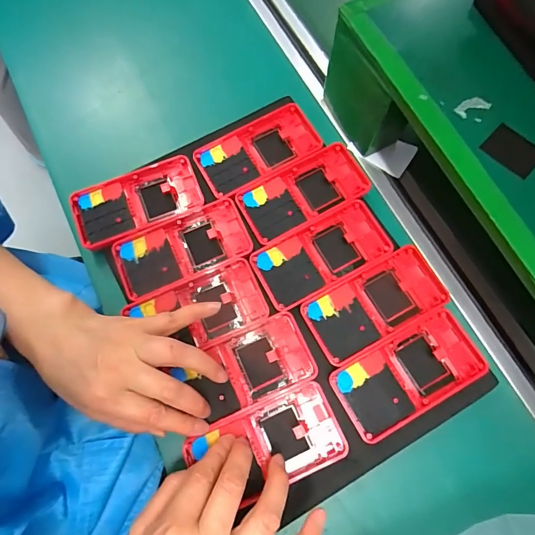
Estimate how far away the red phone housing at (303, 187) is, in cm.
35.6
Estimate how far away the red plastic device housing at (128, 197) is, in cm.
36.1
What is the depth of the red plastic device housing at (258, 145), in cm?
37.0
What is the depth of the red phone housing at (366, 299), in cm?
32.5
